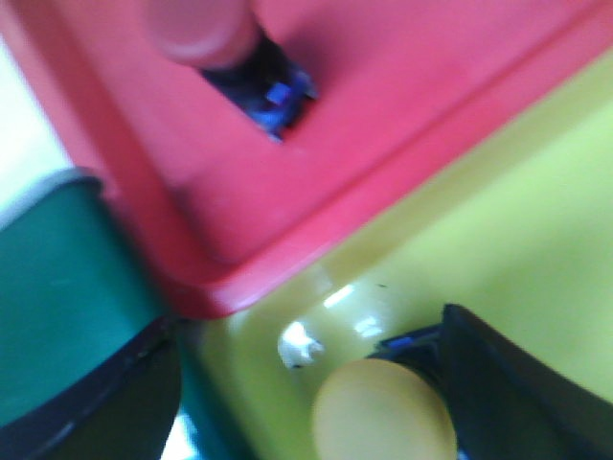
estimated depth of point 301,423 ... 191 millimeters
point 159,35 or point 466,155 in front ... point 159,35
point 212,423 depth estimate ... 147 millimeters
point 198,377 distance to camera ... 154 millimeters
